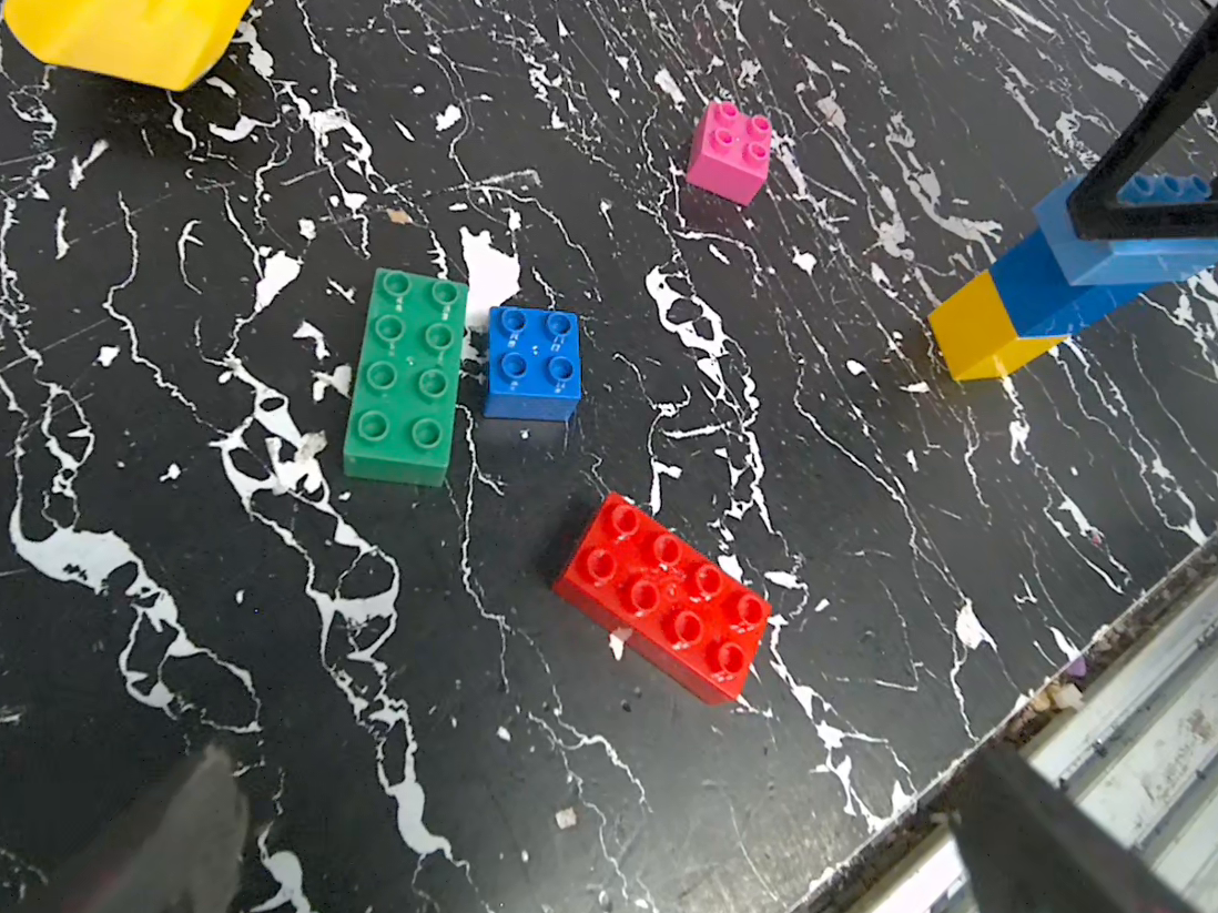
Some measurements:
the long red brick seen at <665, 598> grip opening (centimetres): 3
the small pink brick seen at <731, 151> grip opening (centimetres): 4
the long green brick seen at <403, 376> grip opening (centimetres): 3
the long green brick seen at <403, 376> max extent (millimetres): 66
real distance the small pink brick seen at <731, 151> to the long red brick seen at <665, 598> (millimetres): 185
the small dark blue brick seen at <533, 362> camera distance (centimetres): 25
